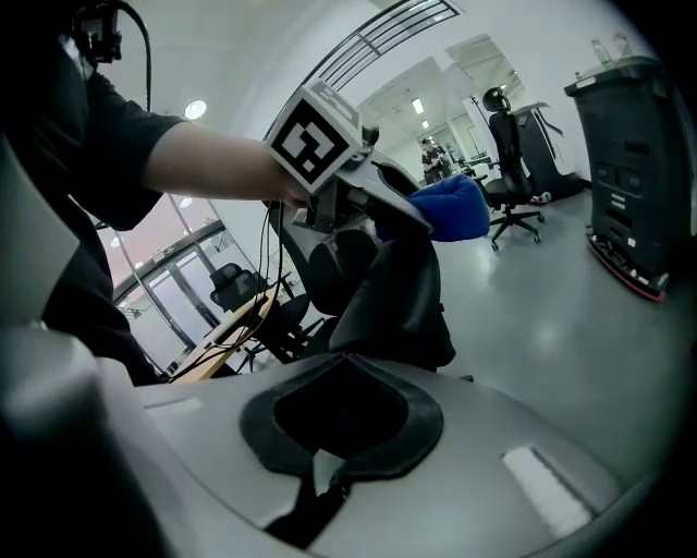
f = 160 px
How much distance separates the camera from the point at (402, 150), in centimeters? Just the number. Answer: 456.9
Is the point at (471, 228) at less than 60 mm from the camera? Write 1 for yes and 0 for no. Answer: 0
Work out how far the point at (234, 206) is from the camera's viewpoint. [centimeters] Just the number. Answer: 379.2
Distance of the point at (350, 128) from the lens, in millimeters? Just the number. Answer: 99
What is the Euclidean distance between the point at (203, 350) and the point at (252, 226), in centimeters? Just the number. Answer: 421.1
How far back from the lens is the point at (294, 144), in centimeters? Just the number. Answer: 10.6
